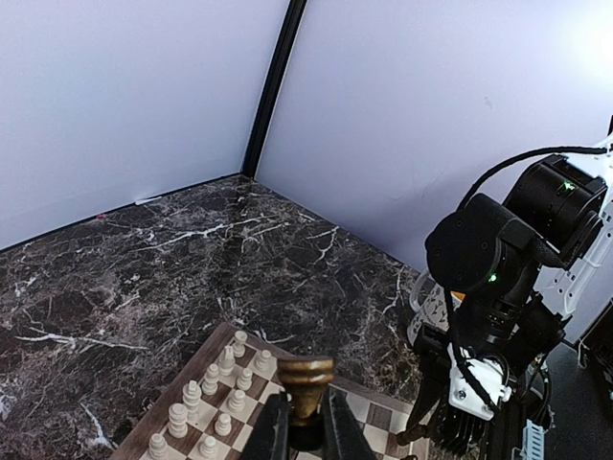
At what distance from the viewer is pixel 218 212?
65.1 centimetres

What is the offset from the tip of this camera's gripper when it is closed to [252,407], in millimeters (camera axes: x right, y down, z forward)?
(-49, 124, 206)

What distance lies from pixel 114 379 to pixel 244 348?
153 mm

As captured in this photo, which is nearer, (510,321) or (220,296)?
(510,321)

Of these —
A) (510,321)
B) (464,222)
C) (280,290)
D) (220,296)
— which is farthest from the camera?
(280,290)

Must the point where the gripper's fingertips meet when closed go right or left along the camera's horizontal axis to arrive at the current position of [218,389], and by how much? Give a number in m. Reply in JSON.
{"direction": "left", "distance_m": 0.085}

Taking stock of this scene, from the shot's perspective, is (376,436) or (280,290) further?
(280,290)

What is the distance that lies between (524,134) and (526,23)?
0.242 metres

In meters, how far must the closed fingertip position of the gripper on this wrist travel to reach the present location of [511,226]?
0.177

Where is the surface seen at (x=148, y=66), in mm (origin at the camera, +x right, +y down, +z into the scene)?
(-263, -290, 488)

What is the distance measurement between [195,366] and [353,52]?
71.1 cm

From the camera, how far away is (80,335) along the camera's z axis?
0.318m

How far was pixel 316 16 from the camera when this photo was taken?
69.6 centimetres

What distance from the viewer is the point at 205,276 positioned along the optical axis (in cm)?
48.2

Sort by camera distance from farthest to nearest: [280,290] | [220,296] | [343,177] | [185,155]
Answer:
1. [343,177]
2. [185,155]
3. [280,290]
4. [220,296]

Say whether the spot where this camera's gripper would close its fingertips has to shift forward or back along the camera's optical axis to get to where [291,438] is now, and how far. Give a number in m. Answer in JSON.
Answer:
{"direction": "back", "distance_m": 0.026}

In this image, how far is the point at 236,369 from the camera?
33.4cm

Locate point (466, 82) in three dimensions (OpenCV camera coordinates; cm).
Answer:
(35.4, -31.2, 58.2)

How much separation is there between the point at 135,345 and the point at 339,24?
769 mm

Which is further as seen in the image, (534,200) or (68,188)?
(68,188)

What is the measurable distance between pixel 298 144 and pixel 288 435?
815 mm

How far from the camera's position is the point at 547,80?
1.600 feet

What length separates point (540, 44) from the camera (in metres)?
0.468

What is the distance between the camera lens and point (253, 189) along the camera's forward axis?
79.1 centimetres

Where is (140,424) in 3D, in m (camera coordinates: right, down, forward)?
(-0.146, 0.177, 0.243)

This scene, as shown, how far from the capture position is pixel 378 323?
19.92 inches

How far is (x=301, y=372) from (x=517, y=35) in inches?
29.49
